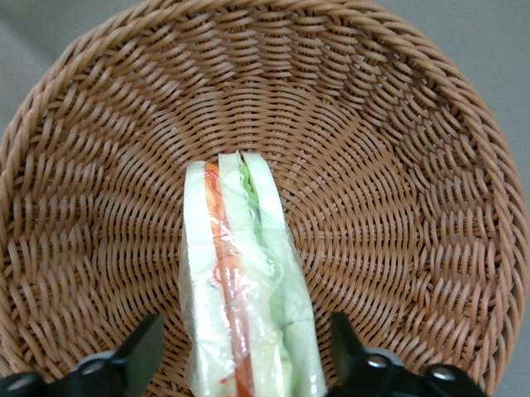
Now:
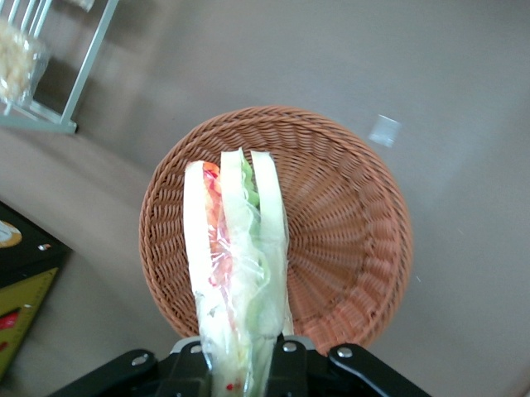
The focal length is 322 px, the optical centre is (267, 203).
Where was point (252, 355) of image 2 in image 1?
moved
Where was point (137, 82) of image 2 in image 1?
out of view
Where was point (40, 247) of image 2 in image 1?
out of view
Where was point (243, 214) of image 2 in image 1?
moved
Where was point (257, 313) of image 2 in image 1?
moved
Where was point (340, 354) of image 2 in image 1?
on the gripper
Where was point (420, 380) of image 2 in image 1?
out of view
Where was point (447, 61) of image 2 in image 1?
out of view
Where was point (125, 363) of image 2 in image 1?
on the gripper
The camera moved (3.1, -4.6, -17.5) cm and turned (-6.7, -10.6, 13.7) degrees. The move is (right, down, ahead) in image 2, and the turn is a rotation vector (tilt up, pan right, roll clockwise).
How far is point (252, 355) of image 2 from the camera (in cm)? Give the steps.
Match in image 1: it moved, so can't triangulate
Depth ~ 10.5 cm
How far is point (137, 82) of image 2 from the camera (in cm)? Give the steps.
Match in image 1: out of view, so can't triangulate
Depth ~ 40.3 cm
